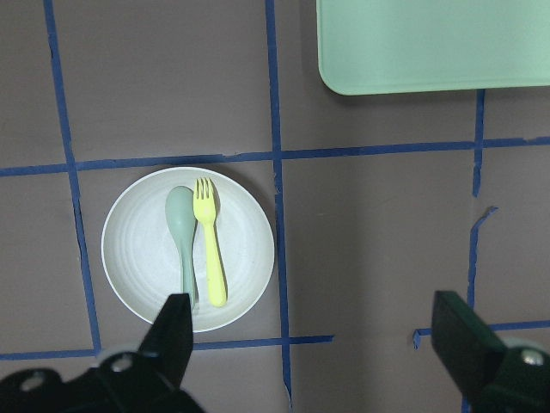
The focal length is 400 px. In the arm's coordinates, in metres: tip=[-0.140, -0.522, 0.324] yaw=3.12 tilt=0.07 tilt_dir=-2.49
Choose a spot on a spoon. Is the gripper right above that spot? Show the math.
Spoon: at (180, 217)
Spot straight below the gripper: (284, 193)
Offset right in the image ≈ -0.120 m
Offset up in the image ≈ -0.024 m
Image right, in the arm's axes = (cos(yaw), sin(yaw)) = (cos(3.12), sin(3.12)) = (-1.000, 0.022)
Image up, in the arm's axes = (-sin(yaw), cos(yaw)) = (-0.022, -1.000)
Move = offset right × image right + offset up × image up = -0.120 × (-1.000, 0.022) + (-0.024) × (-0.022, -1.000) = (0.121, 0.021) m
New position = tip + move = (-0.140, -0.522) + (0.121, 0.021) = (-0.019, -0.501) m
Length of the move = √(0.121² + 0.021²) = 0.123 m
Lined up (within 0.02 m)? 0.123 ≥ 0.02, so no
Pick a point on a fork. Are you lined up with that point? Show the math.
Fork: at (203, 200)
Spot straight below the gripper: (284, 193)
Offset right in the image ≈ -0.092 m
Offset up in the image ≈ -0.004 m
Image right, in the arm's axes = (cos(yaw), sin(yaw)) = (cos(3.12), sin(3.12)) = (-1.000, 0.022)
Image up, in the arm's axes = (-sin(yaw), cos(yaw)) = (-0.022, -1.000)
Move = offset right × image right + offset up × image up = -0.092 × (-1.000, 0.022) + (-0.004) × (-0.022, -1.000) = (0.092, 0.002) m
New position = tip + move = (-0.140, -0.522) + (0.092, 0.002) = (-0.048, -0.520) m
Length of the move = √(0.092² + 0.002²) = 0.092 m
Lined up (within 0.02 m)? 0.092 ≥ 0.02, so no
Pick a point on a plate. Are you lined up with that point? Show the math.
Plate: at (140, 257)
Spot straight below the gripper: (284, 193)
Offset right in the image ≈ -0.173 m
Offset up in the image ≈ -0.075 m
Image right, in the arm's axes = (cos(yaw), sin(yaw)) = (cos(3.12), sin(3.12)) = (-1.000, 0.022)
Image up, in the arm's axes = (-sin(yaw), cos(yaw)) = (-0.022, -1.000)
Move = offset right × image right + offset up × image up = -0.173 × (-1.000, 0.022) + (-0.075) × (-0.022, -1.000) = (0.175, 0.071) m
New position = tip + move = (-0.140, -0.522) + (0.175, 0.071) = (0.035, -0.451) m
Length of the move = √(0.175² + 0.071²) = 0.189 m
Lined up (within 0.02 m)? 0.189 ≥ 0.02, so no
